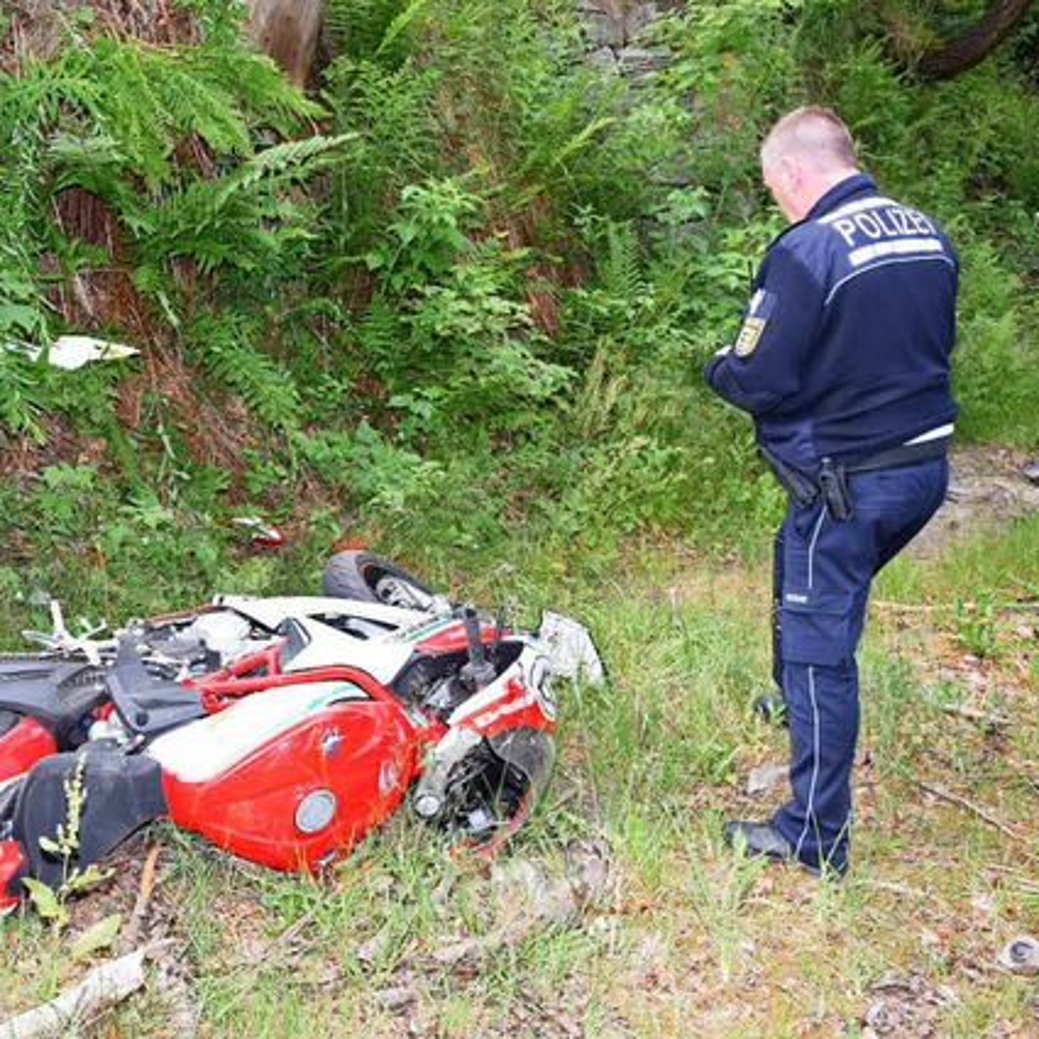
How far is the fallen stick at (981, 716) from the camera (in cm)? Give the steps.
Edge pixels: (941, 707), (1011, 724)
Physical size ≈ 28.8 cm
Apparent size = √((1011 - 941)² + (724 - 707)²) = 72 px
Focal length ≈ 1350 px
Depth = focal length · physical size / apparent size = 1350 · 28.8 / 72 = 540.0 cm
